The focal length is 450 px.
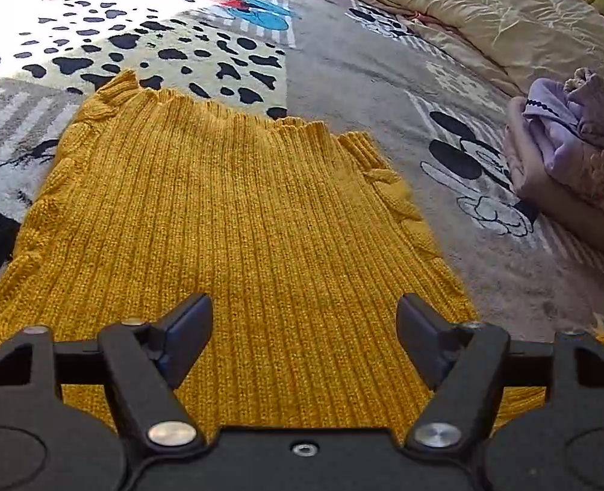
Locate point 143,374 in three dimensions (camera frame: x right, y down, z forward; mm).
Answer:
(-29, 24, 77)

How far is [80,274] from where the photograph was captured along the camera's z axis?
191 mm

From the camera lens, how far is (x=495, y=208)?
0.42 m

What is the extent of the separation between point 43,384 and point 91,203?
0.17m

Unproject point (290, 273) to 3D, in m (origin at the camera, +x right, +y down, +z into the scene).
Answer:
(-0.006, 0.015, 0.244)

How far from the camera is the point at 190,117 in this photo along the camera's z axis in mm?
307

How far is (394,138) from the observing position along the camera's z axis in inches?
17.54

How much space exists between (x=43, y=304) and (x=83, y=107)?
0.16 metres

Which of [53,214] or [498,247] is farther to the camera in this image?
[498,247]

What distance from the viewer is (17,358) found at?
0.08 m

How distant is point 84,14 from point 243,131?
0.30m

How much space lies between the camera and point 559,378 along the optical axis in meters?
0.07

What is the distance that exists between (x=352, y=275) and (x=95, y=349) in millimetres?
185

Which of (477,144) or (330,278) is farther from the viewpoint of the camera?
(477,144)

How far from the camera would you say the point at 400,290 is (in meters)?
0.26

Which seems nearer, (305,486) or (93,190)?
(305,486)

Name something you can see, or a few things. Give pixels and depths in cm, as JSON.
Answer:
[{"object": "cartoon-print bed blanket", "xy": [364, 82], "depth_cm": 53.5}, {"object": "cream duvet", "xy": [515, 28], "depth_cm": 77.5}, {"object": "mustard-yellow knitted sweater", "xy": [232, 209], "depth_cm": 26.3}]

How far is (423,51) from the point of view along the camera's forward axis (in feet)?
2.63
